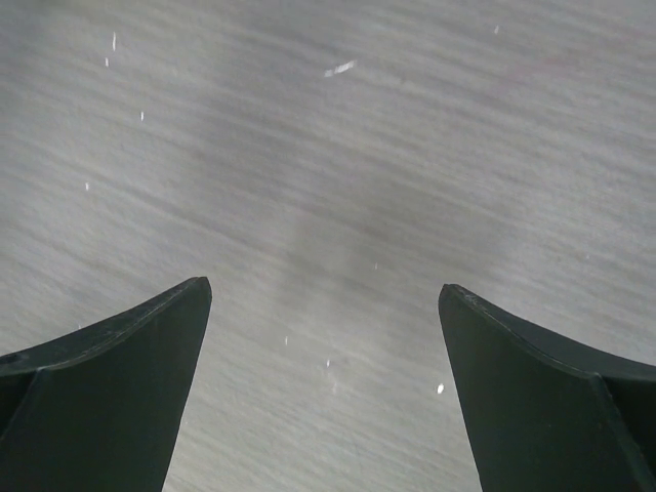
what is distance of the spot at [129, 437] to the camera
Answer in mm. 92
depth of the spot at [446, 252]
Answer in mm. 279
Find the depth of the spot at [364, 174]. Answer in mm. 288
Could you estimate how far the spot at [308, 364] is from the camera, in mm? 292
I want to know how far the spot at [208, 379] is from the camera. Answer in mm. 303
